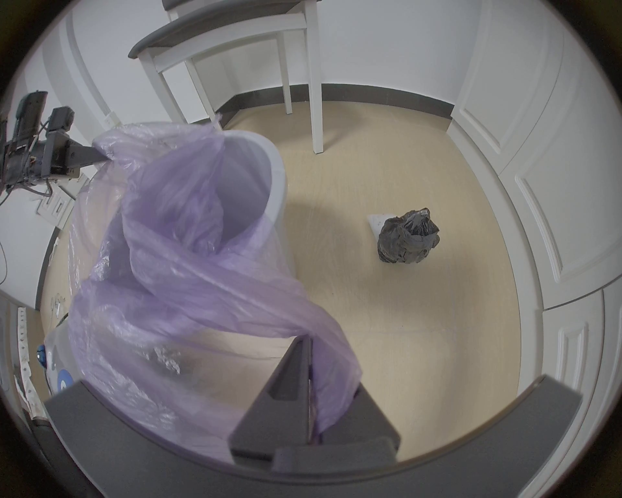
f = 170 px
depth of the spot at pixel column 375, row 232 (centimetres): 33.7
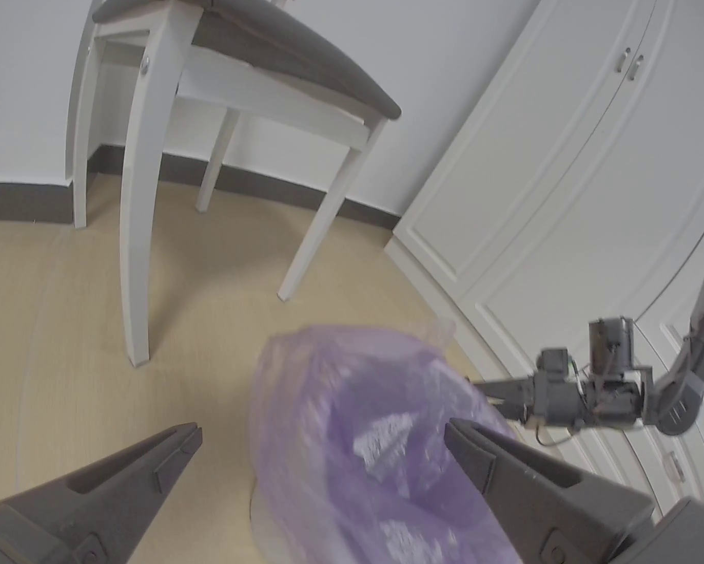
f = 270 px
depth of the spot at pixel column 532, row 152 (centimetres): 70.0
